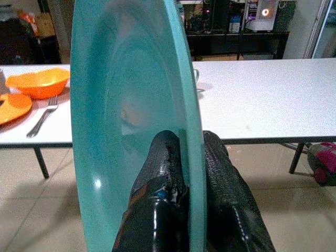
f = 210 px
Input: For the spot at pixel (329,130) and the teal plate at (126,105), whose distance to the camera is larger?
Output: spot at pixel (329,130)
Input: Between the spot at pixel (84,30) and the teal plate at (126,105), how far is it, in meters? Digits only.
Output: 0.059
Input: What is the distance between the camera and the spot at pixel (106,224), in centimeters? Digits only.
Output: 18.0
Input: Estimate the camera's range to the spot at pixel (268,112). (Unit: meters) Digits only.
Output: 0.507
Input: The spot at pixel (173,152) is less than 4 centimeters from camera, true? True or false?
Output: false
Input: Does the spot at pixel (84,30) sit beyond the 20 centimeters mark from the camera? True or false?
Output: false
